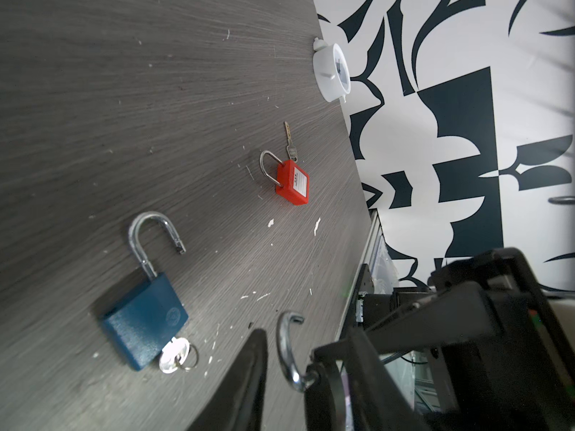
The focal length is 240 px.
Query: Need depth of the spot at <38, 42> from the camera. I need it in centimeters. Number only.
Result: 13.1
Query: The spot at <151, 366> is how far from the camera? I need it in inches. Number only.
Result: 6.3
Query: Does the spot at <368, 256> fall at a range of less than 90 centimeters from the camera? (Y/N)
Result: Y
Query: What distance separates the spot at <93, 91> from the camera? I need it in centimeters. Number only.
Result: 14.8
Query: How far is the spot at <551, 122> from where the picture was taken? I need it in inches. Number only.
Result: 17.0
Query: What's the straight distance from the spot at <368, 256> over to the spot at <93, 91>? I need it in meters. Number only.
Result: 0.539
